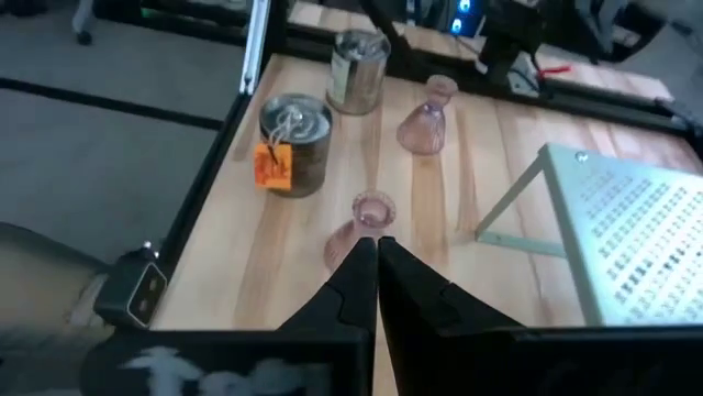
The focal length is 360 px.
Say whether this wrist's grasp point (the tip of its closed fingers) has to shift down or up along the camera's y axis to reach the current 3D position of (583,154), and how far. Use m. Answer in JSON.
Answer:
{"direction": "up", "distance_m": 0.053}

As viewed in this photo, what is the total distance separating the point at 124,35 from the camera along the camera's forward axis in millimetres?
1830

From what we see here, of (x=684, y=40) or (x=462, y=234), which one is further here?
(x=684, y=40)

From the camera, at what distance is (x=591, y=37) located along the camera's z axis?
13.28 inches

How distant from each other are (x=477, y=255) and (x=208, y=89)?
161.1 centimetres

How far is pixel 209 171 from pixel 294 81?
203 mm

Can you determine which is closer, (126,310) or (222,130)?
(126,310)

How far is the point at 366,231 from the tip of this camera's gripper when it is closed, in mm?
203

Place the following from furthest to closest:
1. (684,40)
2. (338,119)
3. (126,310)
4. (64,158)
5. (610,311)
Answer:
(684,40) → (64,158) → (338,119) → (126,310) → (610,311)

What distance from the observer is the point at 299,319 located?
2.47 inches

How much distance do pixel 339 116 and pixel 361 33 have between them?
11.3cm

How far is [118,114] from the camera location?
1493 mm

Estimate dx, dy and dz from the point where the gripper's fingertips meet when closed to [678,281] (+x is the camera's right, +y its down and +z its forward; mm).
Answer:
(204, 37, 124)

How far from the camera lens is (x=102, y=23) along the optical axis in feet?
6.091

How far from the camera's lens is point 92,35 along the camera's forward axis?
5.861ft

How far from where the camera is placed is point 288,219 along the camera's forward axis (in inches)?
15.40

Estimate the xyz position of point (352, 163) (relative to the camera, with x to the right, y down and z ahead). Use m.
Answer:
(0.003, -0.041, 0.457)

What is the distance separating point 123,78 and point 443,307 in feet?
6.483

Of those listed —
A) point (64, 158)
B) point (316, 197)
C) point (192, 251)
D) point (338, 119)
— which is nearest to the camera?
point (192, 251)

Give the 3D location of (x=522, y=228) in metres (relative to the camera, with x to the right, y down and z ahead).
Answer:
(0.209, 0.039, 0.435)

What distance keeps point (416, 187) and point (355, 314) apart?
39.6 cm

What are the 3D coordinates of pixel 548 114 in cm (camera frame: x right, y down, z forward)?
(32.9, -13.4, 59.1)

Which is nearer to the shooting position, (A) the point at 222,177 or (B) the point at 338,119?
(A) the point at 222,177

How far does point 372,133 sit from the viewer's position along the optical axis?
1.627 feet

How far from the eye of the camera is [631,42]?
0.377 meters

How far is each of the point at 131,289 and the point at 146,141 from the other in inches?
53.62

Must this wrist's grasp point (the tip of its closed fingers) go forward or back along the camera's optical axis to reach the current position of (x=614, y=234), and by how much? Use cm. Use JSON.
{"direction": "forward", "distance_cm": 14.0}
